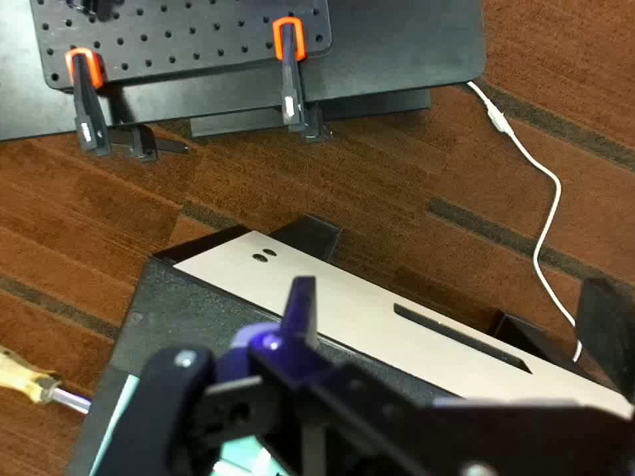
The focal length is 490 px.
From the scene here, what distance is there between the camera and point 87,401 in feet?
1.807

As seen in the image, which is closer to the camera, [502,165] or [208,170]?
[502,165]

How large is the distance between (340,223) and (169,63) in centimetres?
86.8

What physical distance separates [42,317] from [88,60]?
120.7 cm

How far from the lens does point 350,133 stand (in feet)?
4.302

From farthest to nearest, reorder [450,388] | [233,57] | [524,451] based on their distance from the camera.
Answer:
1. [233,57]
2. [450,388]
3. [524,451]

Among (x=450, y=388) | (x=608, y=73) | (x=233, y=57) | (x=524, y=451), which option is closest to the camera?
(x=524, y=451)

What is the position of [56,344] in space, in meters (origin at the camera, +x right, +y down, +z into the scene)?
(-0.767, 0.316, 1.498)

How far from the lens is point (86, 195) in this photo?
56.12 inches

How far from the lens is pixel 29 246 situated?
147.1 cm

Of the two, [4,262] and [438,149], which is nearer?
[438,149]

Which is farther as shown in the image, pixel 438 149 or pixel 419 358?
pixel 438 149

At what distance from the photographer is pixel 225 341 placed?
18.87 inches

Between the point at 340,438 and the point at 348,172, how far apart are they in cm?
125.2

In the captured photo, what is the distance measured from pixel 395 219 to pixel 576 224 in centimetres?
49.0

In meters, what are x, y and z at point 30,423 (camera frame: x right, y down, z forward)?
(-0.864, 0.563, 1.541)

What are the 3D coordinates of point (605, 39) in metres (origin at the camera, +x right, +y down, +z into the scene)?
(0.744, -0.514, 1.203)

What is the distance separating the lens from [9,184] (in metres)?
1.455

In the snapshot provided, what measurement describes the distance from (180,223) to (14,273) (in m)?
0.524

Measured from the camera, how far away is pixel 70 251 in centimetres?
145.5

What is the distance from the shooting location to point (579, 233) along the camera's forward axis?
1271 millimetres

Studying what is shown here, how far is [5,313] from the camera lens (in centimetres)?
150.8

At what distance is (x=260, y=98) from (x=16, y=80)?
270 millimetres
